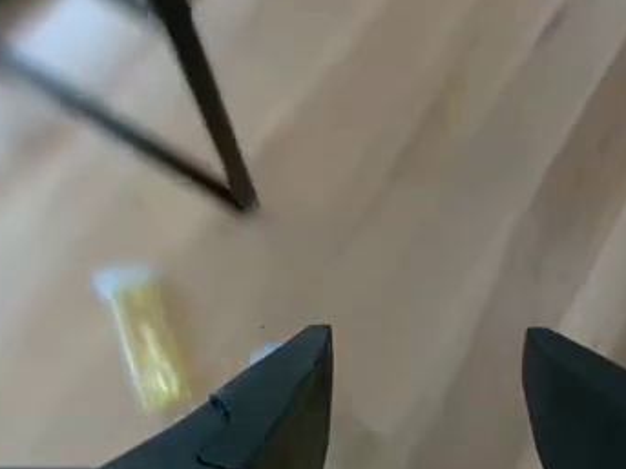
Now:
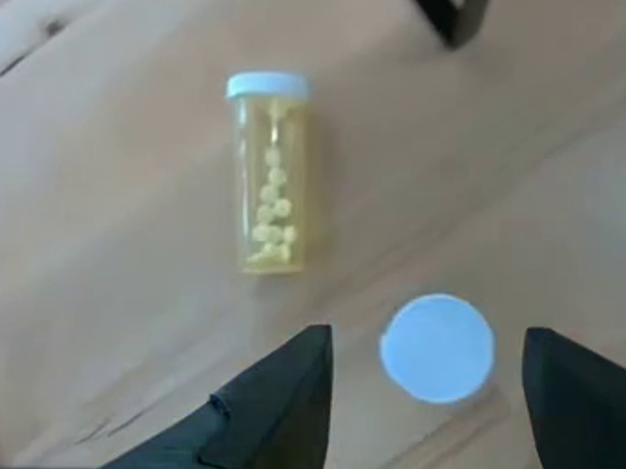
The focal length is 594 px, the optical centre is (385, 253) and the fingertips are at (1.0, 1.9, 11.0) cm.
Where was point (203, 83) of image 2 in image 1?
[80, 297]
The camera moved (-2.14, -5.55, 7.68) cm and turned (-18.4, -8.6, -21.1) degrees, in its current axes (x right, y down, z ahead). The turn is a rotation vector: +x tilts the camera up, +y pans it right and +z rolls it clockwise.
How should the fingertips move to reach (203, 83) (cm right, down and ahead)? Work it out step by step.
Match in image 1: (80, 297)
Lens distortion: small
Corrected for the turn = (80, 297) rotated by (18.4, 8.6, 21.1) degrees = (210, 12)
Shift in y = 12 - 83 = -71 px
Pixels from centre = 12 - 253 = -241 px
Depth = (focal length · move down - pixels from centre · move ahead) / shift = (594 · (-5.55) - (-241) · 7.68) / (-71) = (-3296.7 - (-1850.88)) / (-71) = -1445.82 / (-71) = 20.4 cm
Right of the camera = (x - centre x) · depth / focal length = (203 - 385) · 20.4 / 594 = -6.3 cm
Down from the camera = (y - centre y) · depth / focal length = (83 - 253) · 20.4 / 594 = -5.8 cm
From the fingertips = (right, down, depth) - fingertips = (-6.3, -5.8, 20.4) - (1.0, 1.9, 11.0) = (-7.3, -7.7, 9.4) cm
Between the fingers? no
